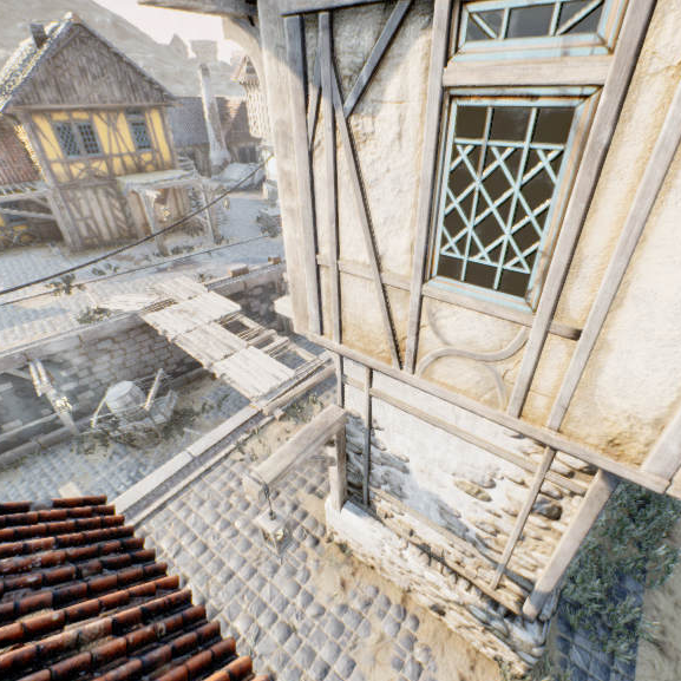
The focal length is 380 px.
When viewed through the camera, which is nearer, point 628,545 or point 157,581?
point 157,581

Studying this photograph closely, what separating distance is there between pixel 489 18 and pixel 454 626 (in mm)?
6641

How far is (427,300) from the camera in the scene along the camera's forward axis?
3197 mm

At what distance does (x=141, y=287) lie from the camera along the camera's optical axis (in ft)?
50.7

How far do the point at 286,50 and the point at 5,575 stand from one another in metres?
4.29

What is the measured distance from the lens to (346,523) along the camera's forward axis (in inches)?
232

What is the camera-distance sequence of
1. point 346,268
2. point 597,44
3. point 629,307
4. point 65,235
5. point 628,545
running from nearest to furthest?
point 597,44, point 629,307, point 346,268, point 628,545, point 65,235

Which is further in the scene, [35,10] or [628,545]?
[35,10]

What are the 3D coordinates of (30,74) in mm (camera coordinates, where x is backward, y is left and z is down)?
(-15063, 11802, -10100)

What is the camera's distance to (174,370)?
15.0 m

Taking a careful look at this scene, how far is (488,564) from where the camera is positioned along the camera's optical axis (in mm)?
4568

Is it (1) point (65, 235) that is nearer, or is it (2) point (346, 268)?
(2) point (346, 268)

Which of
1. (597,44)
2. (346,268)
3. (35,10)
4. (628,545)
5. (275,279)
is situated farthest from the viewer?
(35,10)

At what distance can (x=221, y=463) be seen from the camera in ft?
26.1

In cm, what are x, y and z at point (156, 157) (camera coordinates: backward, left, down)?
(-1961, 925, -920)

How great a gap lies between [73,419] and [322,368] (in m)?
9.26

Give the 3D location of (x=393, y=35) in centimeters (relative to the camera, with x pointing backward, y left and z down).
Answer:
(-246, -34, -195)

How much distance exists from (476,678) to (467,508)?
255 cm

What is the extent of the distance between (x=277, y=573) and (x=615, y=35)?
713cm

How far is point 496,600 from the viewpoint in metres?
4.70

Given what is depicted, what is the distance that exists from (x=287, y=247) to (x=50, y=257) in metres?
19.8

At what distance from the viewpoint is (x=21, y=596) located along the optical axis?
99.6 inches

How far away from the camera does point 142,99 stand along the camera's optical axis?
1812 centimetres
